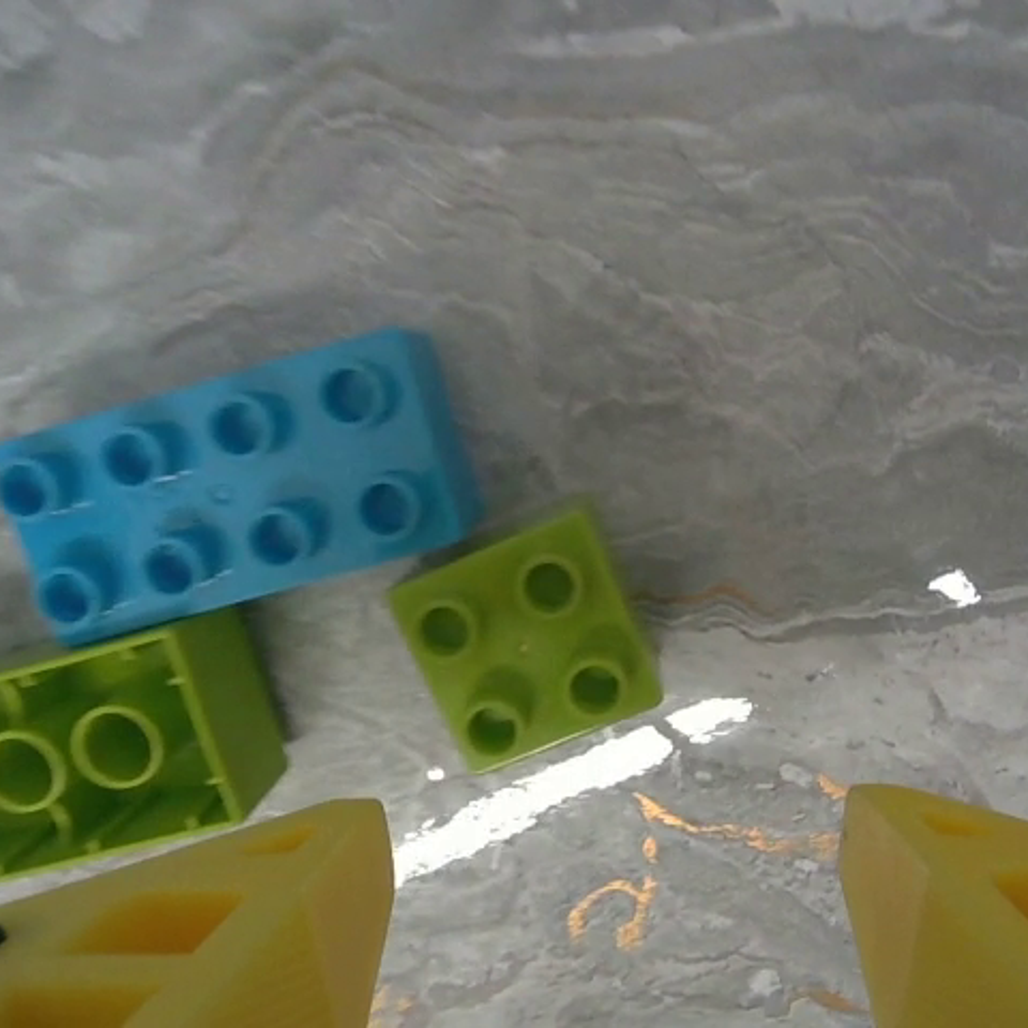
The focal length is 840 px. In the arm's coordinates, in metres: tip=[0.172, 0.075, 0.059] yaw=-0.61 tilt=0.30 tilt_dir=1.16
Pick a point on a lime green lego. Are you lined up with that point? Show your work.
Lime green lego: pixel (135, 739)
Spot straight below the gripper: (625, 735)
Gap right in the image ~ -0.075 m
Gap up in the image ~ -0.002 m
Image right, in the arm's axes = (cos(yaw), sin(yaw)) = (cos(-0.61), sin(-0.61)) = (0.820, -0.573)
Image up, in the arm's axes = (-sin(yaw), cos(yaw)) = (0.573, 0.820)
Move = gap right * image right + gap up * image up = -0.075 * (0.820, -0.573) + (-0.002) * (0.573, 0.820) = (-0.063, 0.041) m
New position = tip + move = (0.172, 0.075) + (-0.063, 0.041) = (0.109, 0.116) m
Length of the move = sqrt((-0.063)**2 + 0.041**2) = 0.075 m
Lined up (within 0.02 m)? 0.075 >= 0.02, so no
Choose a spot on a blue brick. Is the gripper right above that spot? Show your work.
Blue brick: pixel (288, 472)
Spot straight below the gripper: (625, 735)
Gap right in the image ~ -0.046 m
Gap up in the image ~ 0.038 m
Image right, in the arm's axes = (cos(yaw), sin(yaw)) = (cos(-0.61), sin(-0.61)) = (0.820, -0.573)
Image up, in the arm's axes = (-sin(yaw), cos(yaw)) = (0.573, 0.820)
Move = gap right * image right + gap up * image up = -0.046 * (0.820, -0.573) + 0.038 * (0.573, 0.820) = (-0.016, 0.058) m
New position = tip + move = (0.172, 0.075) + (-0.016, 0.058) = (0.156, 0.133) m
Length of the move = sqrt((-0.016)**2 + 0.058**2) = 0.060 m
Lined up (within 0.02 m)? 0.060 >= 0.02, so no
